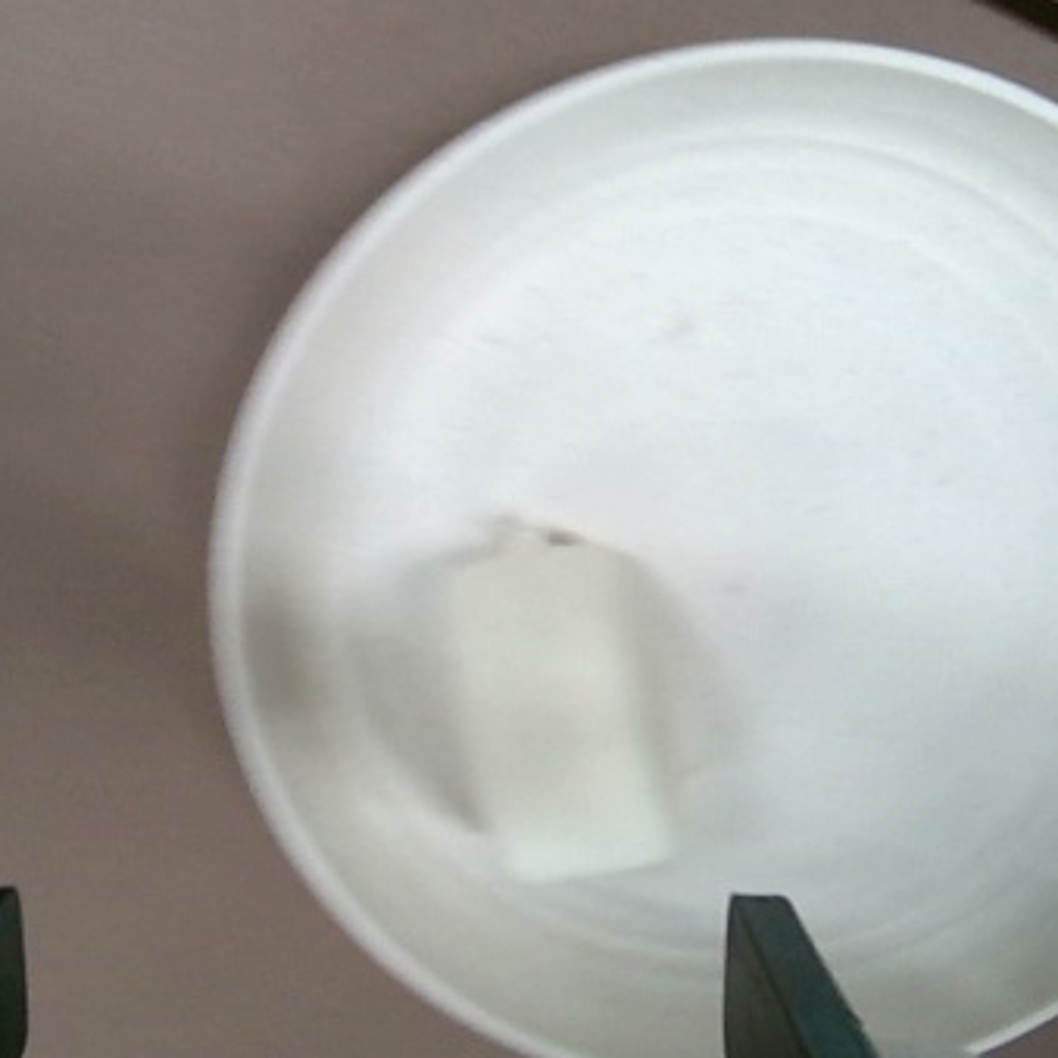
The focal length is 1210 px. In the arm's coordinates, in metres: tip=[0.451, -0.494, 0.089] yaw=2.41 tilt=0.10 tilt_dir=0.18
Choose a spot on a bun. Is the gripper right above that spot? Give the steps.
Bun: pixel (550, 719)
Where the gripper would land: (423, 749)
Error right in the picture ≈ 0.025 m
Error up in the picture ≈ 0.006 m
Picture right, in the arm's axes = (cos(yaw), sin(yaw)) = (cos(2.41), sin(2.41)) = (-0.744, 0.668)
Picture up, in the arm's axes = (-sin(yaw), cos(yaw)) = (-0.668, -0.744)
Move = error right × picture right + error up × picture up = 0.025 × (-0.744, 0.668) + 0.006 × (-0.668, -0.744) = (-0.023, 0.012) m
Target = tip + move = (0.451, -0.494) + (-0.023, 0.012) = (0.428, -0.482) m
Distance to move = √((-0.023)² + 0.012²) = 0.026 m
Lined up (within 0.02 m)? 0.026 ≥ 0.02, so no
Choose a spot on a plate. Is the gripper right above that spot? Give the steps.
Plate: pixel (944, 532)
Where the gripper would land: (423, 749)
Error right in the picture ≈ 0.103 m
Error up in the picture ≈ 0.043 m
Picture right, in the arm's axes = (cos(yaw), sin(yaw)) = (cos(2.41), sin(2.41)) = (-0.744, 0.668)
Picture up, in the arm's axes = (-sin(yaw), cos(yaw)) = (-0.668, -0.744)
Move = error right × picture right + error up × picture up = 0.103 × (-0.744, 0.668) + 0.043 × (-0.668, -0.744) = (-0.105, 0.037) m
Target = tip + move = (0.451, -0.494) + (-0.105, 0.037) = (0.346, -0.457) m
Distance to move = √((-0.105)² + 0.037²) = 0.111 m
Lined up (within 0.02 m)? 0.111 ≥ 0.02, so no
